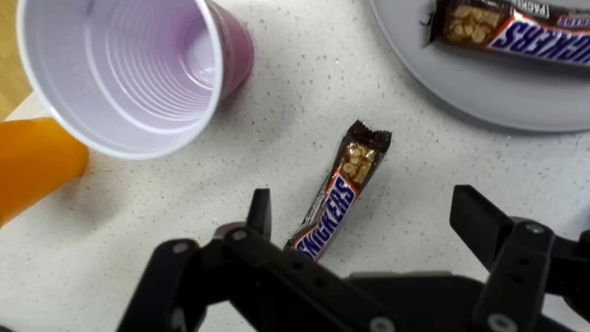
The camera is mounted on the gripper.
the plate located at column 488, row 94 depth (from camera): 9.0 inches
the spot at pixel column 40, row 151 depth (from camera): 9.9 inches
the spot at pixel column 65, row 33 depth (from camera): 6.3 inches
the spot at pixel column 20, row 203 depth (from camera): 9.2 inches
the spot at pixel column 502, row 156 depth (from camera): 9.8 inches
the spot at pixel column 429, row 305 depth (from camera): 3.3 inches
